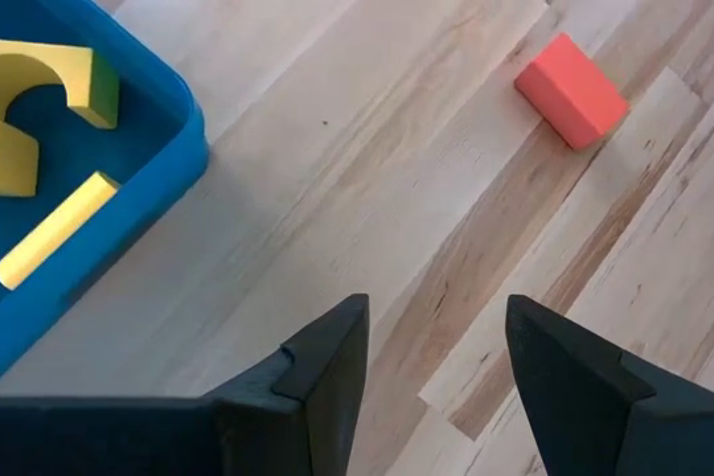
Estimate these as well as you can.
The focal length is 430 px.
**Question:** Is the red-orange block @ column 563, row 83 less than 8.1 cm from the gripper's fingertips?
Options: No | Yes
**Answer:** No

**Question:** distance from fingertips to the yellow block @ column 83, row 202?
Options: 18.4 cm | 12.0 cm
**Answer:** 18.4 cm

